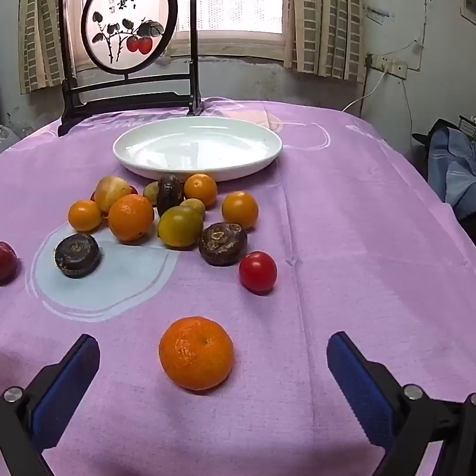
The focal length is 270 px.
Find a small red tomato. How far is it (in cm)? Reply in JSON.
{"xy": [256, 269], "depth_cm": 20.0}
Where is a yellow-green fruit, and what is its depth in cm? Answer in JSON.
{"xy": [180, 225], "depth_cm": 23.4}
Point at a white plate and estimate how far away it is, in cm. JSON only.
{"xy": [222, 147], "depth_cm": 41.6}
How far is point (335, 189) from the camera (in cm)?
32.1
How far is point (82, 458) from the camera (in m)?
0.11
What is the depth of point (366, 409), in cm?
7.2
